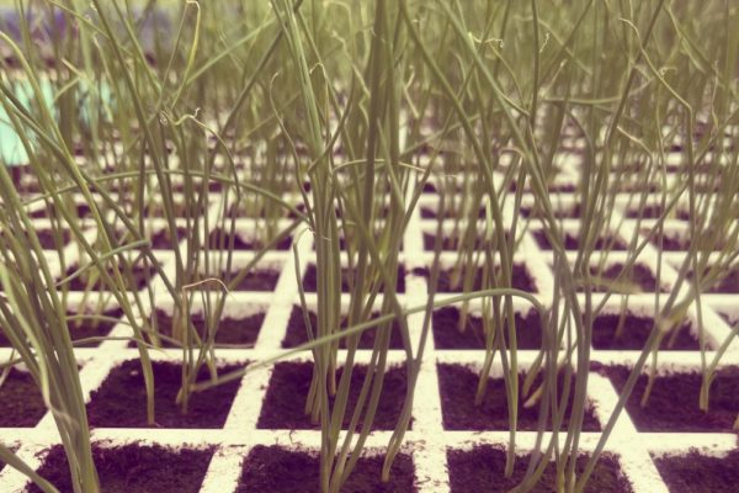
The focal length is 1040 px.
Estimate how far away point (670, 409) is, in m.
0.234
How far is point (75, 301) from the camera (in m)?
0.272
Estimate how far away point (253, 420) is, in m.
0.222
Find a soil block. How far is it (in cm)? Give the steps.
Pixel: (493, 403)
Opposite edges: (441, 395), (596, 419)
Size in pixels = √((596 − 441)² + (419 − 395)²) = 157 px
Physical size ≈ 3.5 cm
Depth = focal length × physical size ÷ size in pixels = 1040 × 3.5 ÷ 157 = 23.2 cm
